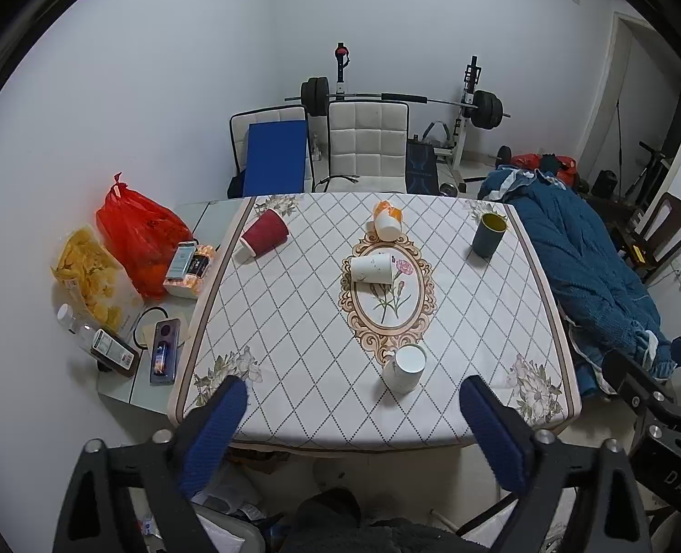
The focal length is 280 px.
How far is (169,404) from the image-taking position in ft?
1.470

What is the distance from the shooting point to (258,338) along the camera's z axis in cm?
54.3

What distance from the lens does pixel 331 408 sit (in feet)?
1.483

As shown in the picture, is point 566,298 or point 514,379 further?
point 566,298

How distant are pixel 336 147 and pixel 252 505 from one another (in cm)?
162.3

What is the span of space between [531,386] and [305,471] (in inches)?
34.58

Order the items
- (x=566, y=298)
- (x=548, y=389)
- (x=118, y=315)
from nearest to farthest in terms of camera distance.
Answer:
1. (x=548, y=389)
2. (x=118, y=315)
3. (x=566, y=298)

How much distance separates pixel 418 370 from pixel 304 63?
7.559 ft

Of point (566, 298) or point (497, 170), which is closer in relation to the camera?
point (566, 298)

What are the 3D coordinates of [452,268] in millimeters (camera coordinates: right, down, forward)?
(266, -23, 633)

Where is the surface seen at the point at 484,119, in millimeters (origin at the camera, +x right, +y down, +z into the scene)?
(1046, -1199, 1648)

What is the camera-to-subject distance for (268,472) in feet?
2.917

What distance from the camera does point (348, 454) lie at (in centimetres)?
44.7

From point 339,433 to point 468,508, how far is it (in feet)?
2.951

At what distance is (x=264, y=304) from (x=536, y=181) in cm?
181.2

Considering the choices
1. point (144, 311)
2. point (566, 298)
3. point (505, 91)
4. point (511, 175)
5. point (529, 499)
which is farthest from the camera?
point (505, 91)

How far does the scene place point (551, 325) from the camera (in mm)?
517

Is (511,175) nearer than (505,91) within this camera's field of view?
Yes

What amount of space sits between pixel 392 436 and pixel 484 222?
1.711ft

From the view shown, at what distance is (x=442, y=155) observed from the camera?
224.3 cm

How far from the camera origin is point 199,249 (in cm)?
63.9

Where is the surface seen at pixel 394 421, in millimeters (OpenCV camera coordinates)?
(92, 248, 430)

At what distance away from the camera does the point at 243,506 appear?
72.3 centimetres
